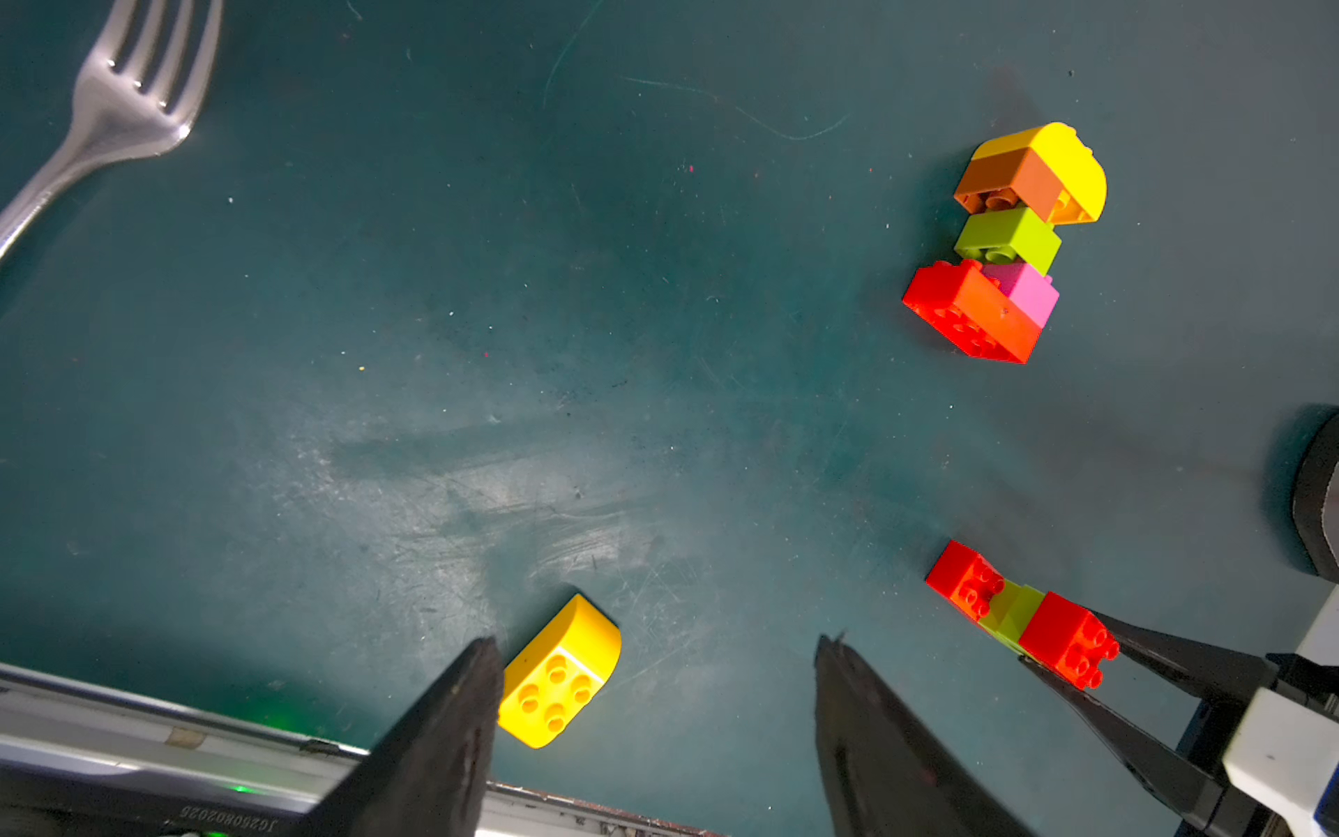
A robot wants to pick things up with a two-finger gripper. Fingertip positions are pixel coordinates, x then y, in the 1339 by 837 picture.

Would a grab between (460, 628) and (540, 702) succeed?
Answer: No

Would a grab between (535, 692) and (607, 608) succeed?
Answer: No

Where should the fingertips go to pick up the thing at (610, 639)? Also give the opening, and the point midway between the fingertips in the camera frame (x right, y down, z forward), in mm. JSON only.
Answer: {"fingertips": [[501, 611], [600, 717]], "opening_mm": 76, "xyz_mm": [-51, 114, 219]}

